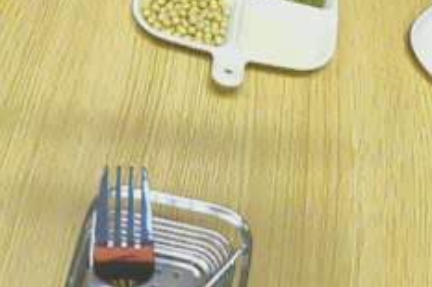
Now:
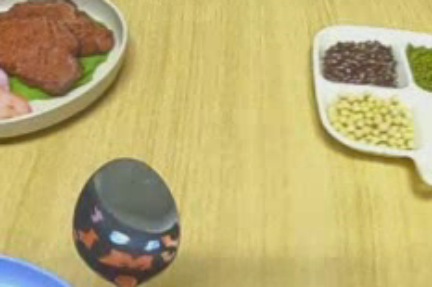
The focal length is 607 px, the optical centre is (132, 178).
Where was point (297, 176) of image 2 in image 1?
[97, 57]
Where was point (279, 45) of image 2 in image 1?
out of view
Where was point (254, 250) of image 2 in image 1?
[35, 123]
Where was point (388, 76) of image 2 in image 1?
out of view
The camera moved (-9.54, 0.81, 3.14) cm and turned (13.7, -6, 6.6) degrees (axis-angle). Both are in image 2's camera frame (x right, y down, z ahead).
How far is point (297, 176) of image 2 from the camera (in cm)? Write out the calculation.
Same point in image 1: (97, 57)
Lens distortion: too large to triangulate
Depth by eye ≈ 39.1 cm
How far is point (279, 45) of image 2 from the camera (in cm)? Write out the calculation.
Same point in image 1: out of view, so can't triangulate
Depth by eye ≈ 49.3 cm
